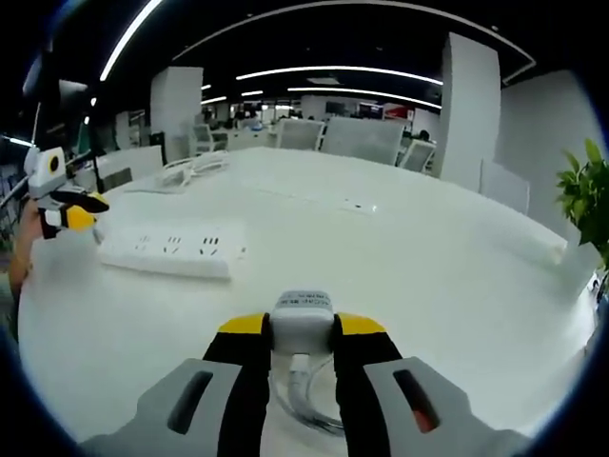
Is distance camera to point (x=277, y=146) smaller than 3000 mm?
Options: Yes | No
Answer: Yes
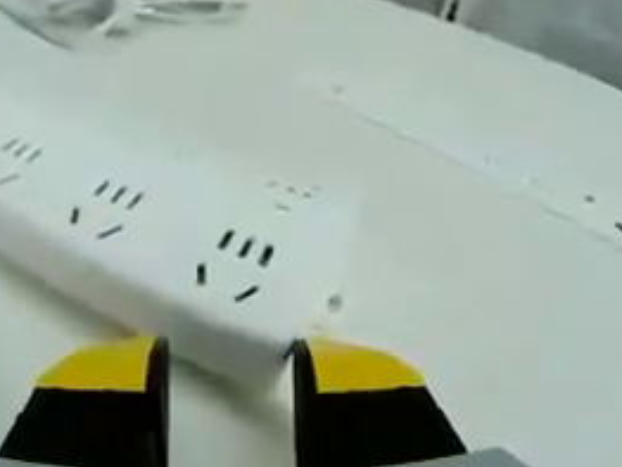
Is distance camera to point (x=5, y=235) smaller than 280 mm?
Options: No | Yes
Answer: Yes
